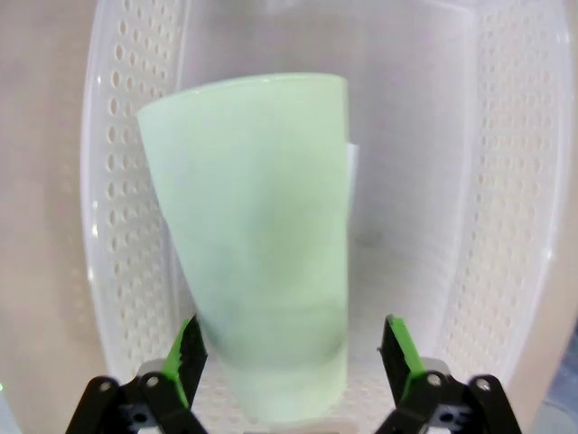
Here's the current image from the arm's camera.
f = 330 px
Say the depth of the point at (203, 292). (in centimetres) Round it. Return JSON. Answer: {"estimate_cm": 12}
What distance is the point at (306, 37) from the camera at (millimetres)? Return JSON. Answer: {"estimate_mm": 168}
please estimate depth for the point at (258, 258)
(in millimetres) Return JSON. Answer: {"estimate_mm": 109}
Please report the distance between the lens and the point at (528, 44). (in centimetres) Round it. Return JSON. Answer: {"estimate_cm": 12}
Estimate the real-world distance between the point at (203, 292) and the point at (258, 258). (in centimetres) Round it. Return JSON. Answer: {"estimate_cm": 3}
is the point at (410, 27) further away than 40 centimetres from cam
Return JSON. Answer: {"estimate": false}
